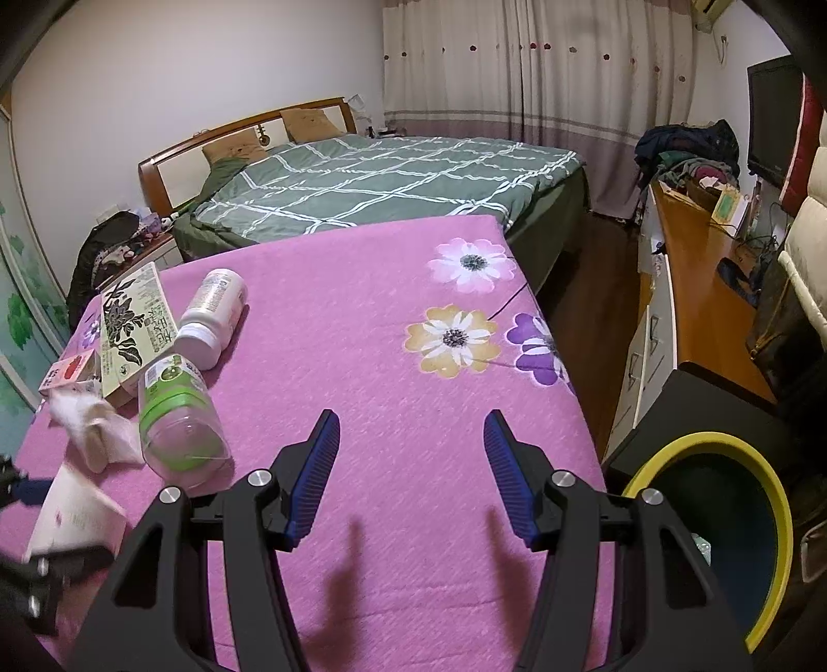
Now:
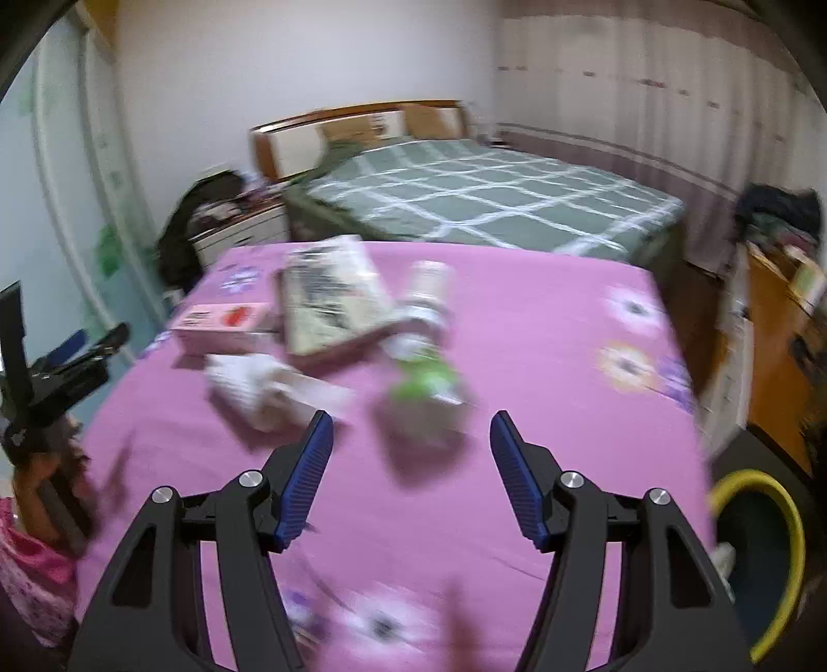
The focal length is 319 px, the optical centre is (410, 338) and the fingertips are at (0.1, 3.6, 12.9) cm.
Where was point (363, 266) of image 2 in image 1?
[156, 292]
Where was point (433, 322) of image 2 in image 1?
[197, 337]
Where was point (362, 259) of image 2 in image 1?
[156, 285]
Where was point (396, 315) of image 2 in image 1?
[176, 337]
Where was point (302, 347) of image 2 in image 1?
[111, 388]
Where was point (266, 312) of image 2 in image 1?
[94, 358]
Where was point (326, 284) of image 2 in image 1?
[127, 319]
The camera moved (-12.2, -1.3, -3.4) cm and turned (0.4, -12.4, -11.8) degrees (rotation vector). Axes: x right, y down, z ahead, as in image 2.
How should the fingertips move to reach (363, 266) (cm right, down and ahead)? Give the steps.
Match in image 1: (156, 292)
Lens distortion: too large to triangulate
Depth by eye ≈ 30.5 cm
Right of the camera ≈ -4.6 cm
Down from the camera ≈ -7.1 cm
Offset = (right, down, depth) - fingertips = (-4.6, -7.1, 30.5) - (0.1, 3.6, 12.9) = (-4.7, -10.7, 17.6) cm
Between the fingers? no
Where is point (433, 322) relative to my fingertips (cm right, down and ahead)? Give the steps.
Match in image 1: (197, 337)
Lens distortion: too large to triangulate
Depth by eye ≈ 26.2 cm
Right of the camera = (x - centre x) × depth / focal length = (433 - 410) × 26.2 / 319 = 1.9 cm
Down from the camera = (y - centre y) × depth / focal length = (322 - 338) × 26.2 / 319 = -1.3 cm
Offset = (right, down, depth) - fingertips = (1.9, -1.3, 26.2) - (0.1, 3.6, 12.9) = (1.8, -4.9, 13.3) cm
Between the fingers? no
